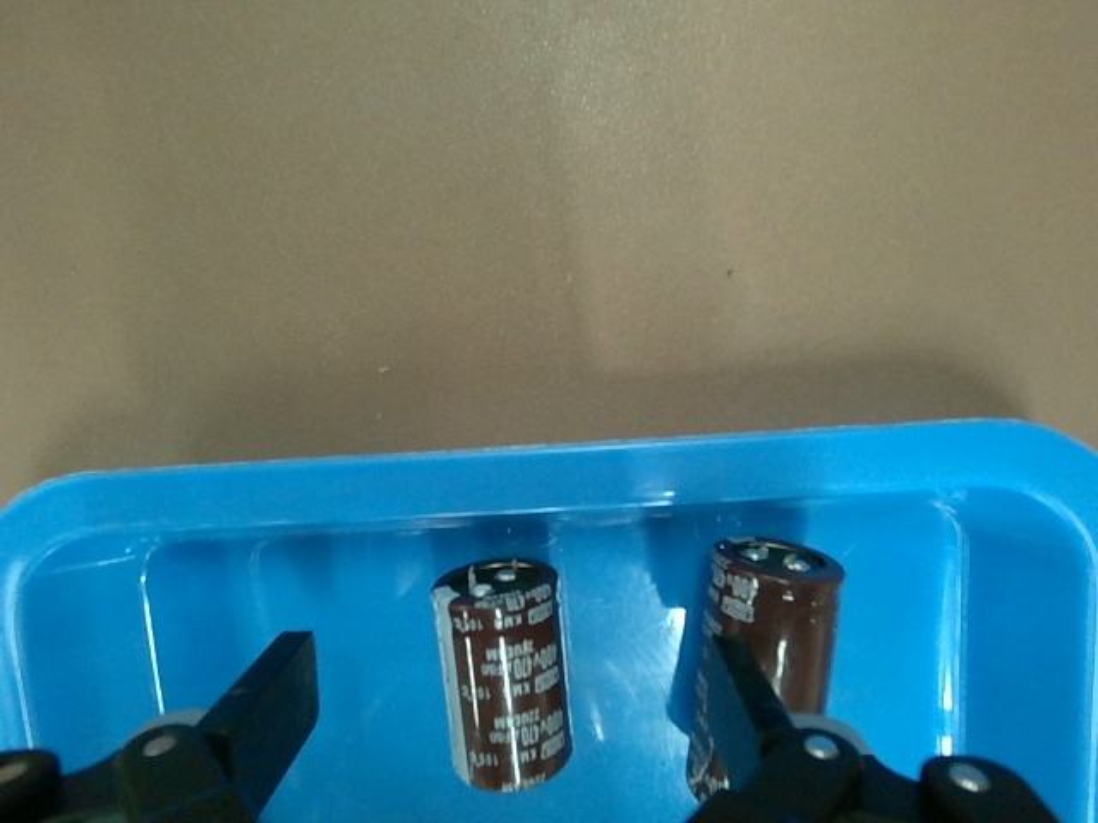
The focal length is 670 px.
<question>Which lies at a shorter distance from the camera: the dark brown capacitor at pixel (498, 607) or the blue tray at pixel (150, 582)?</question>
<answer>dark brown capacitor</answer>
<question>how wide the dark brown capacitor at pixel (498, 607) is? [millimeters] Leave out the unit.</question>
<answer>27</answer>
